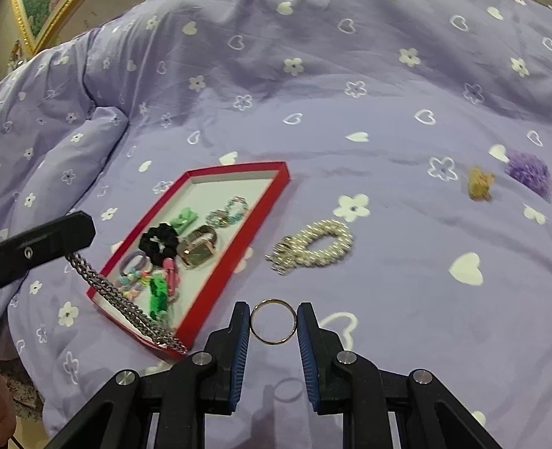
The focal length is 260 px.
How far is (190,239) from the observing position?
33.3 centimetres

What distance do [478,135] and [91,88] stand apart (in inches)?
44.42

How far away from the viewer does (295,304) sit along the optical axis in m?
0.223

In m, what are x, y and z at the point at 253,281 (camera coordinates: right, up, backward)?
(-0.023, -0.058, -0.255)

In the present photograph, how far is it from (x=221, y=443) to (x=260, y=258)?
19.0cm

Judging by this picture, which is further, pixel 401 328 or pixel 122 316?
pixel 122 316

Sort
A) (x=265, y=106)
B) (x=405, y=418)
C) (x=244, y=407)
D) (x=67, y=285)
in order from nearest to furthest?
(x=405, y=418) < (x=244, y=407) < (x=67, y=285) < (x=265, y=106)

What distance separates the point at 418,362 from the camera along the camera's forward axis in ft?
0.496

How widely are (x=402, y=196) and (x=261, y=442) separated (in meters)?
0.284

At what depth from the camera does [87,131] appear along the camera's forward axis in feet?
2.003

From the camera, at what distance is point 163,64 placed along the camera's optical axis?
0.539 meters

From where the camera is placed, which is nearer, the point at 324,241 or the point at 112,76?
the point at 324,241

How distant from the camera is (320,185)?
0.336m

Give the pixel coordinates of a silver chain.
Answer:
(127, 303)

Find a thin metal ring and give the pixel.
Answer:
(273,321)

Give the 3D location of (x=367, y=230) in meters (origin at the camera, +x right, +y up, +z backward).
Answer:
(0.097, -0.005, -0.259)

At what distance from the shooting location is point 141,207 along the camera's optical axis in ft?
1.470

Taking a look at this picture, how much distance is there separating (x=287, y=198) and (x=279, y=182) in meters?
0.026

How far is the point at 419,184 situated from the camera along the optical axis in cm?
28.1
